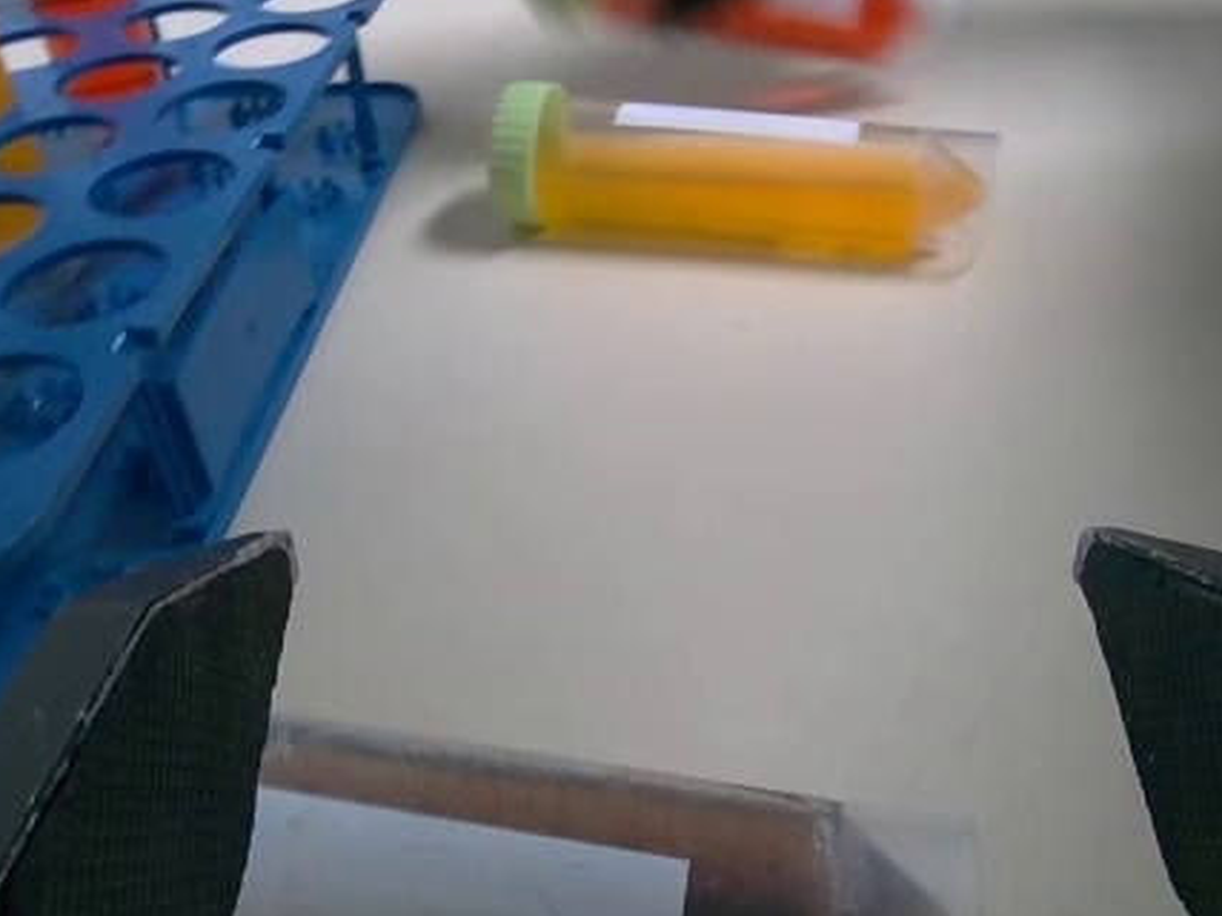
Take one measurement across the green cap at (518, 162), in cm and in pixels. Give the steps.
True size ≈ 3.1 cm
Edge pixels: (505, 211), (540, 85)
Apparent size = sqrt((540 - 505)^2 + (211 - 85)^2) = 131 px
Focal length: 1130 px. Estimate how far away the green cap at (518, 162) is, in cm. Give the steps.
Distance = focal length * true size / apparent size = 1130 * 3.1 / 131 = 26.7 cm
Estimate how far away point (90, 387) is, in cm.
17.4
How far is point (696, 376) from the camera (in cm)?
23.7
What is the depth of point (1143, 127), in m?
0.303
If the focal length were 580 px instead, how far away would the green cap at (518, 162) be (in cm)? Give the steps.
Distance = focal length * true size / apparent size = 580 * 3.1 / 131 = 13.7 cm
